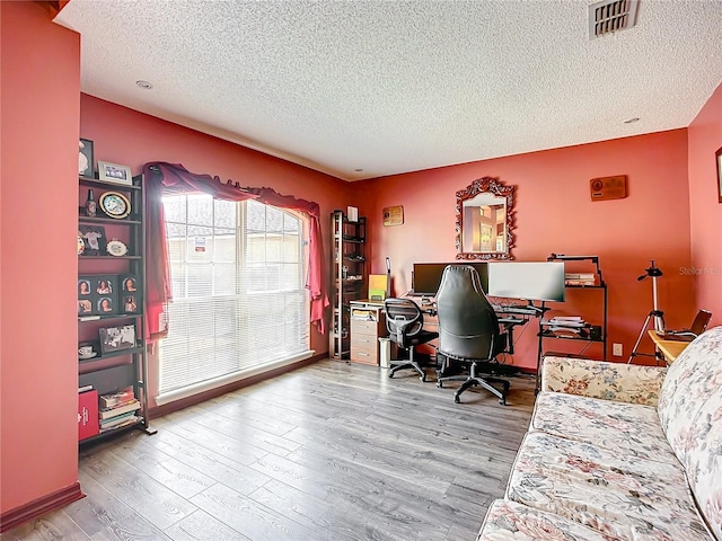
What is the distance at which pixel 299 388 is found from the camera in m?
3.53

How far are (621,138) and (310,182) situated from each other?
3.38 m

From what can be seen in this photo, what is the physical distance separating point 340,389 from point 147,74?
9.79ft

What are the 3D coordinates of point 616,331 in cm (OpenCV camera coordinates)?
(257, 62, 355)

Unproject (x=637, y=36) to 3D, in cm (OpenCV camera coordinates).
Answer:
(150, -127, 191)

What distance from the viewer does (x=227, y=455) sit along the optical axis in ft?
7.41

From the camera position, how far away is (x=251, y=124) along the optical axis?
123 inches

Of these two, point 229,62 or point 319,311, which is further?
point 319,311

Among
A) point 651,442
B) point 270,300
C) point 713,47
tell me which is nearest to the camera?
point 651,442

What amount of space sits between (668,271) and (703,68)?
183 cm

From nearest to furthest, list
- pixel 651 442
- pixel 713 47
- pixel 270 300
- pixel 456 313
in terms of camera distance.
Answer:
pixel 651 442 < pixel 713 47 < pixel 456 313 < pixel 270 300

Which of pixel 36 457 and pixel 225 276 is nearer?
pixel 36 457

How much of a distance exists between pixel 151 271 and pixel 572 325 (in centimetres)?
367

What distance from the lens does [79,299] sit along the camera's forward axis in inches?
91.7

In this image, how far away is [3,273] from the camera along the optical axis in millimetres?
1641

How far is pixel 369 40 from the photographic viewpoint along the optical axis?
1.94 metres

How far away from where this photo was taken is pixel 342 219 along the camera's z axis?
466cm

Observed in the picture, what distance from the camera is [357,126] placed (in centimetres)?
317

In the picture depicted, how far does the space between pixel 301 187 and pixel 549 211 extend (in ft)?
9.42

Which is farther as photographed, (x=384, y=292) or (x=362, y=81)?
(x=384, y=292)

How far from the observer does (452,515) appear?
5.59 ft

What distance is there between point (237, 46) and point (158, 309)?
78.0 inches

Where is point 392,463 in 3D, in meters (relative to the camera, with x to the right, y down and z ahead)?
(0.19, 1.18, 2.15)
